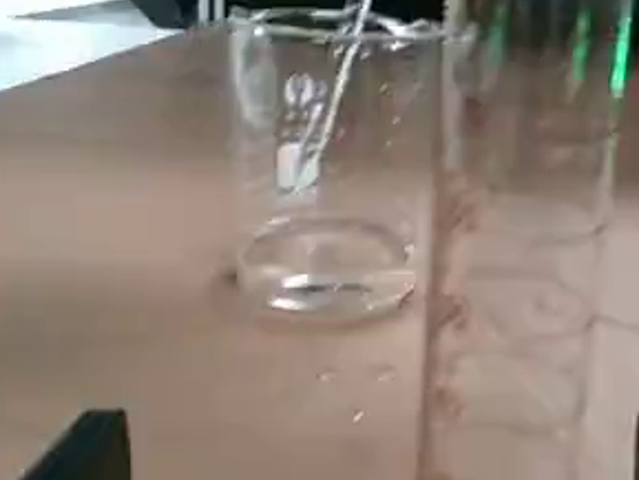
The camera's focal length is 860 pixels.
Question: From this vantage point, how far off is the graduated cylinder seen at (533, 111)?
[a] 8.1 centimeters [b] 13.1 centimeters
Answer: [b]

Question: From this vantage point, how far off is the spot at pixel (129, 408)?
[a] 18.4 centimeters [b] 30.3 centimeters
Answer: [b]

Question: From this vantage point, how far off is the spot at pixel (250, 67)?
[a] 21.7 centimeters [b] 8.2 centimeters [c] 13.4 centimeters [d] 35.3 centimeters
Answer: [d]

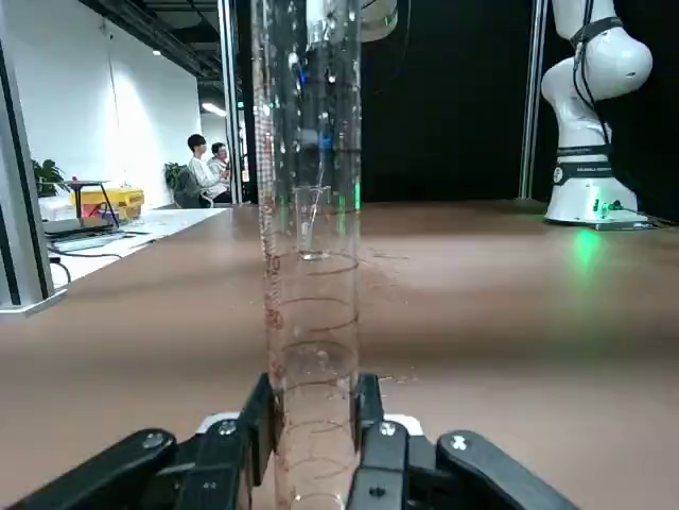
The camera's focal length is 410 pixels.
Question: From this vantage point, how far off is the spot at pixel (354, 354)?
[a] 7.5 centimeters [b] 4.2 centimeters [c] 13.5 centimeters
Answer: [c]

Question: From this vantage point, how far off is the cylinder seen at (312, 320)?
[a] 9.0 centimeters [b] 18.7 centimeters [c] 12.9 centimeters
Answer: [c]

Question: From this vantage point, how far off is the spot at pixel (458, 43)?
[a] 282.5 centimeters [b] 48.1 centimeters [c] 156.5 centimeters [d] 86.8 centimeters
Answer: [c]

